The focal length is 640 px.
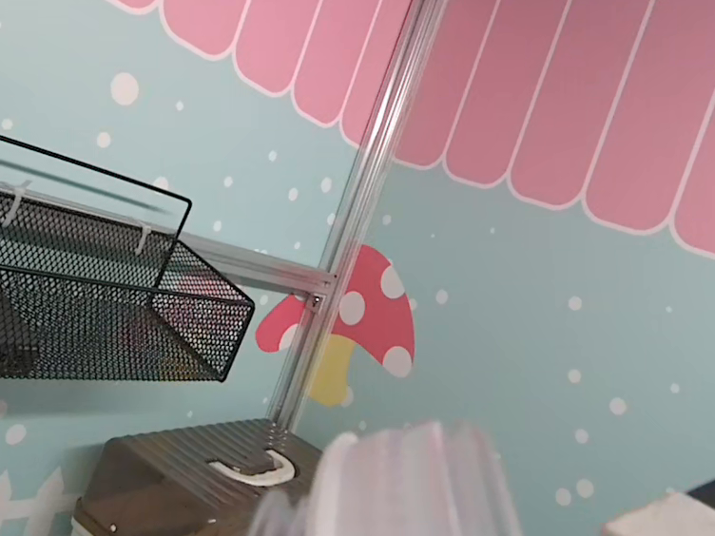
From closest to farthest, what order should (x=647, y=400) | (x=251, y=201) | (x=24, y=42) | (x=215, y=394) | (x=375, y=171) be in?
1. (x=24, y=42)
2. (x=647, y=400)
3. (x=251, y=201)
4. (x=215, y=394)
5. (x=375, y=171)

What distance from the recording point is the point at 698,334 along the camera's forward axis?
701 mm

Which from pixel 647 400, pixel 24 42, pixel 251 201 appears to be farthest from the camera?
pixel 251 201

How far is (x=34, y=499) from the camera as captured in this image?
70.5cm

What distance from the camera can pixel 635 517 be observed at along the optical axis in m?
0.124

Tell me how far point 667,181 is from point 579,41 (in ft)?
0.696

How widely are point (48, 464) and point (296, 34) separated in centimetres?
55.9

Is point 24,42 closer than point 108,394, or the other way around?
point 24,42

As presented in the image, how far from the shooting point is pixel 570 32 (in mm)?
835

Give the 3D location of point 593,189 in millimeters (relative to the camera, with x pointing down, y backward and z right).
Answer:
(-92, -788, 291)

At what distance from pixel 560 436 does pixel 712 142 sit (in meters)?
0.360

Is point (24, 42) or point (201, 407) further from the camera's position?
point (201, 407)

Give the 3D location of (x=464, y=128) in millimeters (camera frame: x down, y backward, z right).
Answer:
(-186, -901, 152)

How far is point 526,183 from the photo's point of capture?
2.751ft

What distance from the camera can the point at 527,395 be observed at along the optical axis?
0.794m

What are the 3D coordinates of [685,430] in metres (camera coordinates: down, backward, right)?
(0.163, -0.694, 0.353)

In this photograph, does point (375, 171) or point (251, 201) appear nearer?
point (251, 201)

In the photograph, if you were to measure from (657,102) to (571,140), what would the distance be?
104 mm

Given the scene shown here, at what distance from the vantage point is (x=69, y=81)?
23.77 inches

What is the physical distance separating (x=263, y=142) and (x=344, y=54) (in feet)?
0.584

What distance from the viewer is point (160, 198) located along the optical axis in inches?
27.84

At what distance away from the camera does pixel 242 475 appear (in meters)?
0.738

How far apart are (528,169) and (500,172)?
3.8 cm
